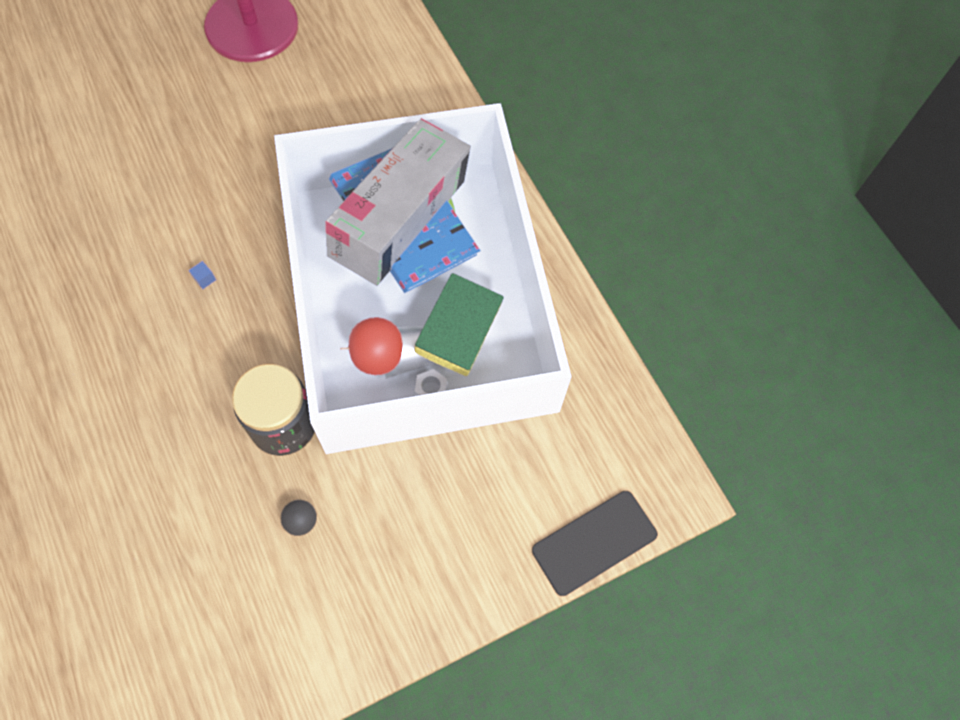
From where the picture was taken, the ball @ 298,517 is about 988 millimetres away.
From the viewpoint of this photo, the jar @ 273,409 is 972 millimetres away.
From where the picture was taken, the sponge @ 458,324 is about 1049 millimetres away.
In this image, the depth of the phone @ 594,543 is roughly 1019 millimetres.
Measured from the camera, the closer of pixel 126,438 and pixel 853,170 is pixel 126,438.
